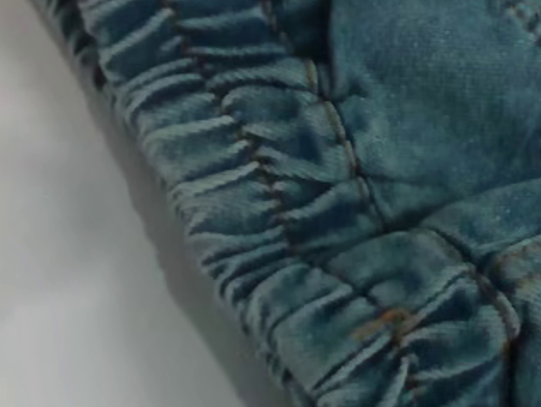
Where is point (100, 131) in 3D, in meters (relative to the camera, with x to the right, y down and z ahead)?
(-0.049, -0.021, 0.309)

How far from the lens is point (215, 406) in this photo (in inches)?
11.27

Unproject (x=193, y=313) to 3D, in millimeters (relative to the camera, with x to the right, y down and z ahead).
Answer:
(-22, 31, 295)

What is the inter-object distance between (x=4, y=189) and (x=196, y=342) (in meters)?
0.067

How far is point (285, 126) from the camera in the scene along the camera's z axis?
11.40 inches

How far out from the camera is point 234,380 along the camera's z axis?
29.1 cm

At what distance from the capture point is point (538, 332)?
0.258 m

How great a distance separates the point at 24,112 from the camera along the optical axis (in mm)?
303

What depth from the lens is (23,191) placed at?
11.55 inches

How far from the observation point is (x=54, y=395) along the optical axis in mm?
273

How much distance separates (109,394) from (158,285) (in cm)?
3.4

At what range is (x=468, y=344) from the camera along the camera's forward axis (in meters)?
0.255

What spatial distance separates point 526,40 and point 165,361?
142 millimetres

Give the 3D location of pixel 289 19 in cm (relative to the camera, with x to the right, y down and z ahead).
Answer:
(0.6, -5.3, 30.8)

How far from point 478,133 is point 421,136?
17 mm

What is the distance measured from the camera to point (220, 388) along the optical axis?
0.947 feet
